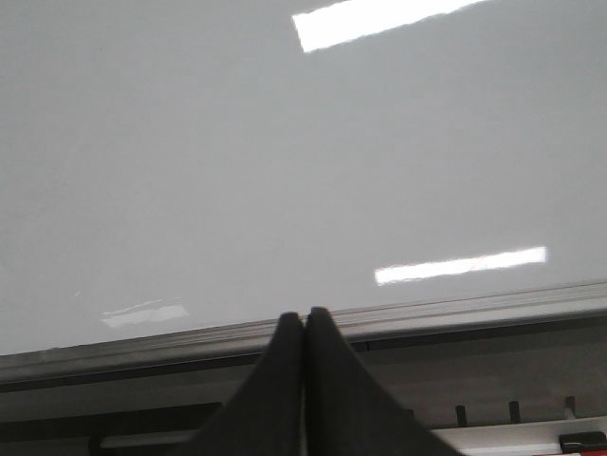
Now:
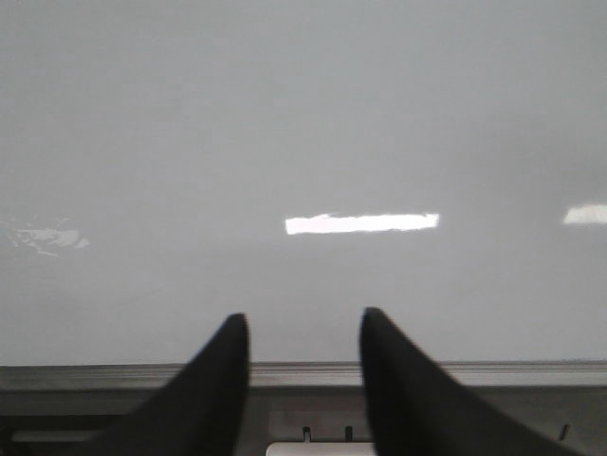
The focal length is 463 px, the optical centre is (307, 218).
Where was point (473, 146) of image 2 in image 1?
[551, 34]
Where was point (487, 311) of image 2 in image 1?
out of view
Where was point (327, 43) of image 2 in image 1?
out of view
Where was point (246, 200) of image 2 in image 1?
[304, 141]
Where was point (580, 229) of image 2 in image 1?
out of view
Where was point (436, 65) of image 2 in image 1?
out of view
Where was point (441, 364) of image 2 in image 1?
on the gripper
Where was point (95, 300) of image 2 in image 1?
[165, 266]
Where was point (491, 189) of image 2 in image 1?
[583, 76]
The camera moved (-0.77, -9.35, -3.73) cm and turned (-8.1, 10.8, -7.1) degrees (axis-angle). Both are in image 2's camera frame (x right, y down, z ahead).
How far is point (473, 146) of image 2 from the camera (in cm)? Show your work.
Match in image 1: (551, 34)
Lens distortion: small
Without the rotation = (551, 34) rotated by (8.1, -10.8, 7.1) degrees = (483, -1)
Disparity in y = -1 - 146 = -147 px
Pixels from centre = -1 - 218 = -219 px
Depth = (focal length × move down - pixels from centre × move ahead) / disparity = (463 × (-9.35) - (-219) × (-3.73)) / (-147) = (-4329.05 - 816.87) / (-147) = -5145.92 / (-147) = 35.0 cm
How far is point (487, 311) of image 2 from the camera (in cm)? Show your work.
Match in image 1: out of view, so can't triangulate
Depth ≈ 35.0 cm
